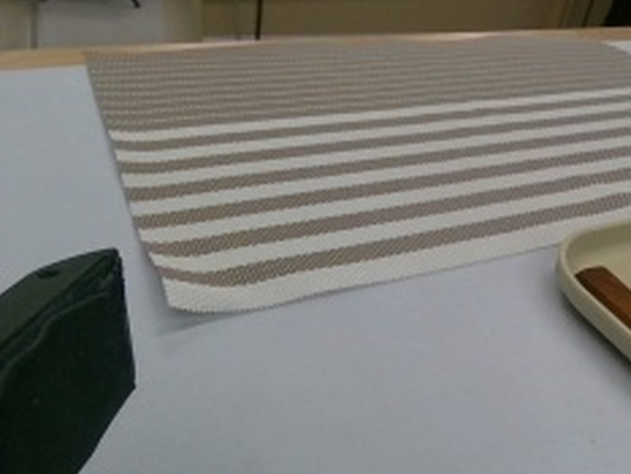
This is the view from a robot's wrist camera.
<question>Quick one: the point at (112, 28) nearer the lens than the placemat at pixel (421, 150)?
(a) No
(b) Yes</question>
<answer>(a) No</answer>
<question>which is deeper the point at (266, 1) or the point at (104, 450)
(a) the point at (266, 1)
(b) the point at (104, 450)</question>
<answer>(a) the point at (266, 1)</answer>
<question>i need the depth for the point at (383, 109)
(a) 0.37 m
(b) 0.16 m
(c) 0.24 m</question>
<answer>(a) 0.37 m</answer>
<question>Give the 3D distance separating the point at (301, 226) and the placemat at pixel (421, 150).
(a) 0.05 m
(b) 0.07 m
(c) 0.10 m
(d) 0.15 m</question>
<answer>(c) 0.10 m</answer>
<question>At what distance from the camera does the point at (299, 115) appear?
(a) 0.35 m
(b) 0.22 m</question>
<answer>(a) 0.35 m</answer>
